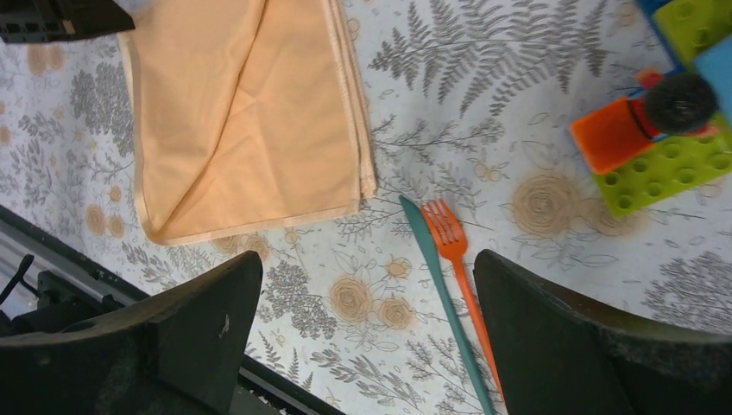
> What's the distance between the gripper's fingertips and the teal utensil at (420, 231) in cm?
Approx. 14.3 cm
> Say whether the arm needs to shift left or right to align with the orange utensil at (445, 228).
Right
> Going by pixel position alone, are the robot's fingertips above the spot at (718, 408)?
Yes
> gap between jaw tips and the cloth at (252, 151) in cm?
Approx. 23.3 cm
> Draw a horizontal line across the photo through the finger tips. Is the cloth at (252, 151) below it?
No
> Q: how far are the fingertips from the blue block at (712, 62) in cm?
Approx. 19.4 cm
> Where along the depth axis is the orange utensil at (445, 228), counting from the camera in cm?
Approx. 27.8 cm
